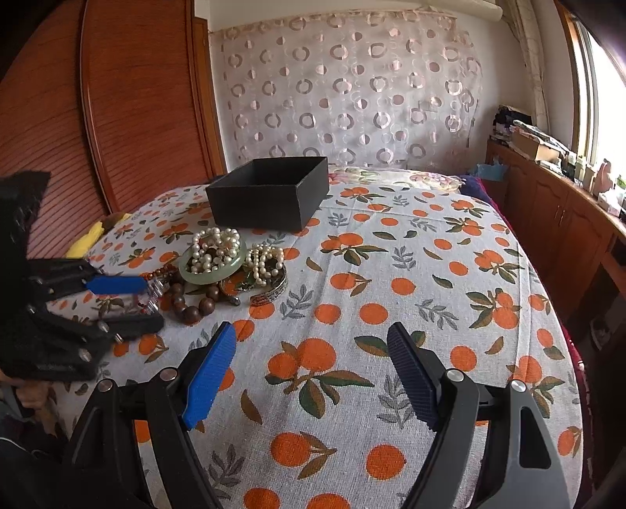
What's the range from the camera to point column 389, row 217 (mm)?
around 288 mm
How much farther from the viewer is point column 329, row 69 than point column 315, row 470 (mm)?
around 1422 mm
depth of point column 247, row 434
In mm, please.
around 110 mm
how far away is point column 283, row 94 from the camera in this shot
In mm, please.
around 1732 mm
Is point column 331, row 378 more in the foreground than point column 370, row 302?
yes
